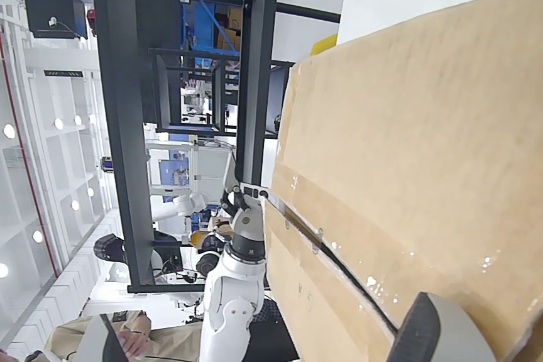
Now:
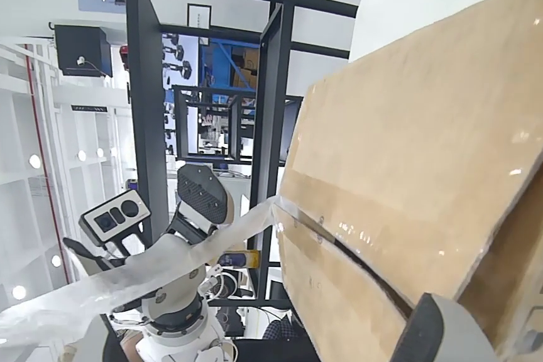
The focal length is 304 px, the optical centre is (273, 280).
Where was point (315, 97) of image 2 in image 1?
[301, 79]
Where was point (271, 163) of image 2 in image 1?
[256, 135]
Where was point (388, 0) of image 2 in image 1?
out of view
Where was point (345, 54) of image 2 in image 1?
[336, 18]
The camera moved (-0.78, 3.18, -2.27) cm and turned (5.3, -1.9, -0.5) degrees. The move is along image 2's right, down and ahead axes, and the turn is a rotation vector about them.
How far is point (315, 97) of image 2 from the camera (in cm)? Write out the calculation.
Match in image 1: (301, 79)
Lens distortion: too large to triangulate
Depth ~ 28.9 cm
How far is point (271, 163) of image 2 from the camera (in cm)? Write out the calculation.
Match in image 1: (256, 135)
Lens distortion: small
Without the rotation = (256, 135) rotated by (-5.3, 1.9, 0.5) degrees = (268, 168)
Disparity in y = 168 - 163 = 5 px, too small to triangulate
Depth ~ 79.3 cm
